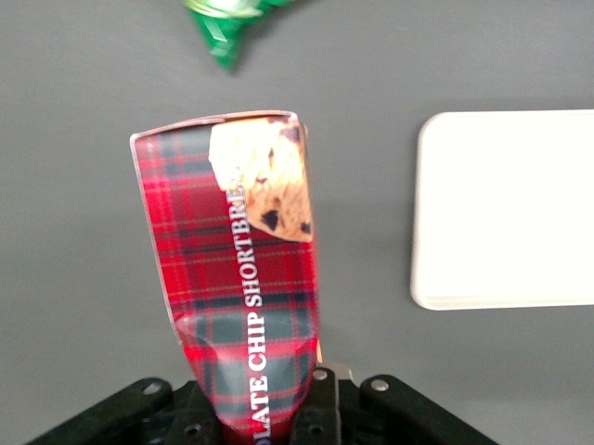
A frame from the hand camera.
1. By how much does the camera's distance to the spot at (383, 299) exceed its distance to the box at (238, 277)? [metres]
Approximately 0.37 meters
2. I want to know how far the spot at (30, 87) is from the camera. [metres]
Approximately 0.39 meters
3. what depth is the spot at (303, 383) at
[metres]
Approximately 0.10 meters
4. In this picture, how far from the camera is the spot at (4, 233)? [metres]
Approximately 0.43 meters
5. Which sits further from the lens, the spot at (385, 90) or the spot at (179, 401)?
The spot at (385, 90)
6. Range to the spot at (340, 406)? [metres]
Approximately 0.10 meters
